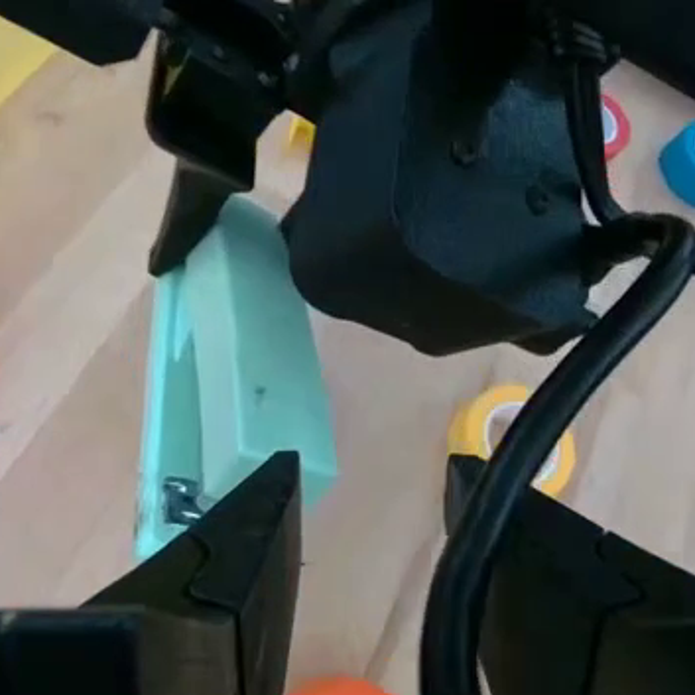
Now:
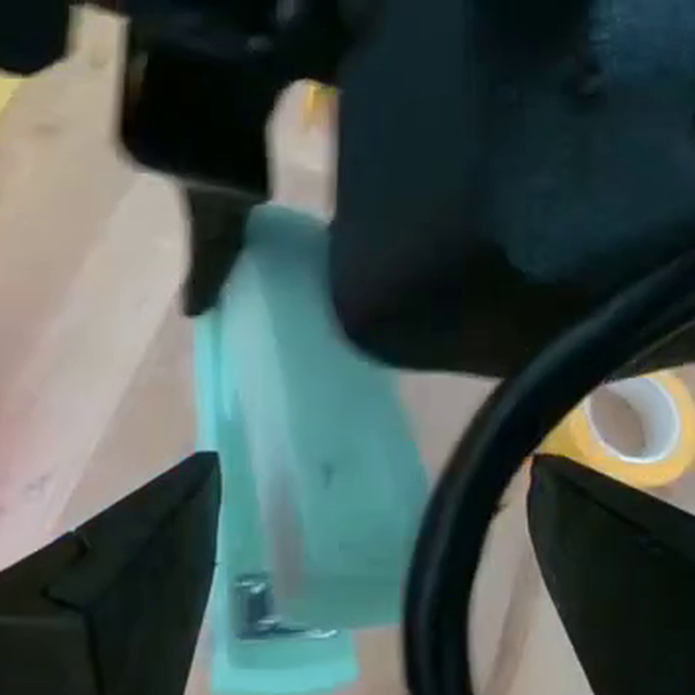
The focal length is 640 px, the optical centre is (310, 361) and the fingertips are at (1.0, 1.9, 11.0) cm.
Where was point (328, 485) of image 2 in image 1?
[259, 403]
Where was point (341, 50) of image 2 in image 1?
[325, 101]
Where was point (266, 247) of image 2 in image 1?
[233, 229]
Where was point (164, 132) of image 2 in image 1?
[179, 126]
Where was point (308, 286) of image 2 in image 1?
[261, 261]
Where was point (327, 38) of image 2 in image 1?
[318, 90]
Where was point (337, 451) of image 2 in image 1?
[269, 381]
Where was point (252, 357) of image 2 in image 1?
[208, 305]
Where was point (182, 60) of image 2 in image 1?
[206, 75]
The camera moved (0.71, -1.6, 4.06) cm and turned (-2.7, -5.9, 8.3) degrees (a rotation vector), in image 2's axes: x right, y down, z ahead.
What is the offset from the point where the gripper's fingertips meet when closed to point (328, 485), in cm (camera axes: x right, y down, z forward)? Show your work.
Match in image 1: (259, 403)
Lens distortion: small
Without the rotation = (259, 403) rotated by (2.7, 5.9, -8.3) degrees = (329, 375)
Shift in y = 375 − 485 = -110 px
Pixels from centre = 375 − 361 = 14 px
Depth = (focal length × move down − pixels from centre × move ahead) ÷ shift = (640 × (-1.6) − 14 × 4.06) ÷ (-110) = (-1024 − 56.84) ÷ (-110) = -1080.84 ÷ (-110) = 9.8 cm
Right of the camera = (x − centre x) × depth ÷ focal length = (328 − 310) × 9.8 ÷ 640 = 0.3 cm
Down from the camera = (y − centre y) × depth ÷ focal length = (485 − 361) × 9.8 ÷ 640 = 1.9 cm
Offset = (right, down, depth) − fingertips = (0.3, 1.9, 9.8) − (1.0, 1.9, 11.0) = (-0.7, 0.0, -1.2) cm
Is that point where the fingertips would close? yes
